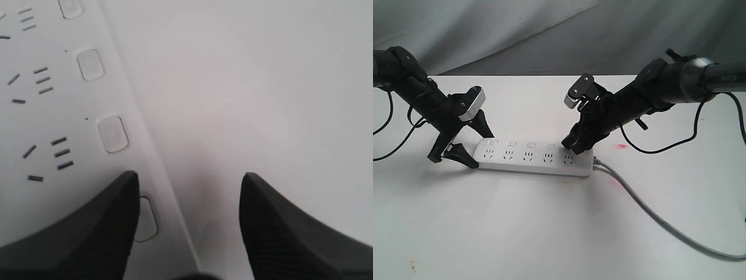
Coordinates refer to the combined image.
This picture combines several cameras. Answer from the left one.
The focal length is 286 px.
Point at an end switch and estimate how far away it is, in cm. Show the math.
Location: (146, 218)
Opposite edges: (145, 241), (150, 204)
Size in pixels = sqrt((150 - 145)**2 + (241 - 204)**2) = 37 px
True size ~ 1.6 cm
Depth = focal length * true size / size in pixels = 286 * 1.6 / 37 = 12.4 cm
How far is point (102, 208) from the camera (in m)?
0.084
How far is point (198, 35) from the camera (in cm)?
17.7
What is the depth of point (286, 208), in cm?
8.7
